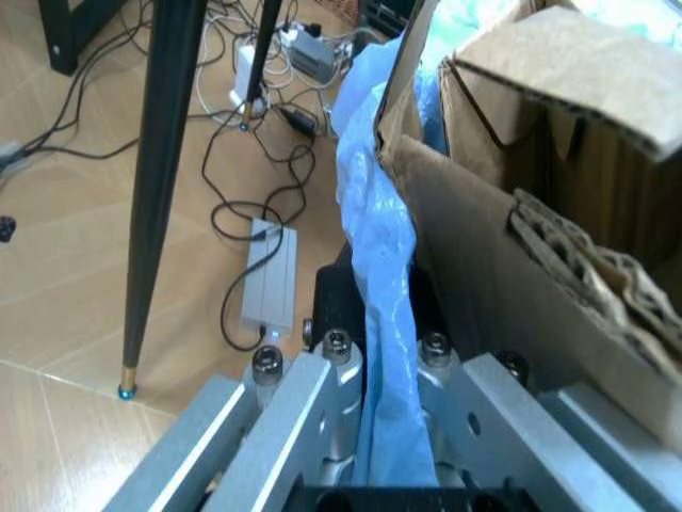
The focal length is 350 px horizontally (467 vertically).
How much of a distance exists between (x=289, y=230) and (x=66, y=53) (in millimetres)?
745

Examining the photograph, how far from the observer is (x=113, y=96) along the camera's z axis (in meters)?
1.050

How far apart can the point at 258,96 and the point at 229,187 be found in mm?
282

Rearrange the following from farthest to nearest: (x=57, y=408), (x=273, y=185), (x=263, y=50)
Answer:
(x=273, y=185) → (x=263, y=50) → (x=57, y=408)

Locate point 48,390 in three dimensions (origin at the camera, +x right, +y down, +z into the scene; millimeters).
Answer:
(-555, 184, 660)

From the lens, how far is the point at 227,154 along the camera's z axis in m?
1.118

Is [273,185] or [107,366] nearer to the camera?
[107,366]

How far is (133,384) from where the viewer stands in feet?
2.262

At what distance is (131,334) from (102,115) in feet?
2.246

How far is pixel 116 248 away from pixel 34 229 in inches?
6.56

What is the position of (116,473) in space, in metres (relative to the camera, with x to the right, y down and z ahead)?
(-0.413, 0.295, 0.644)

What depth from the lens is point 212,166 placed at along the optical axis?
107.2cm

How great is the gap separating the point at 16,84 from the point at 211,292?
70.6 cm

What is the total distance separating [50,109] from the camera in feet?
3.109

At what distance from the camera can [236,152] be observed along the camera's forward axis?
1140 millimetres

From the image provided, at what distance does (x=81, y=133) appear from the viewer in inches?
37.30

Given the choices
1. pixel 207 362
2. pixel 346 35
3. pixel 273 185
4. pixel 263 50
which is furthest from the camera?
pixel 346 35

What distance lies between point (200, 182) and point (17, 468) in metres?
0.634

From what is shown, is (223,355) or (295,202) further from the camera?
(295,202)

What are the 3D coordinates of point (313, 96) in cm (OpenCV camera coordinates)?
(-9.8, -52.1, 144.2)

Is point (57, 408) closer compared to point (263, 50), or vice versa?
point (57, 408)

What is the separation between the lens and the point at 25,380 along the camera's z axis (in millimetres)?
655

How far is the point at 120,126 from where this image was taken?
101.0 centimetres
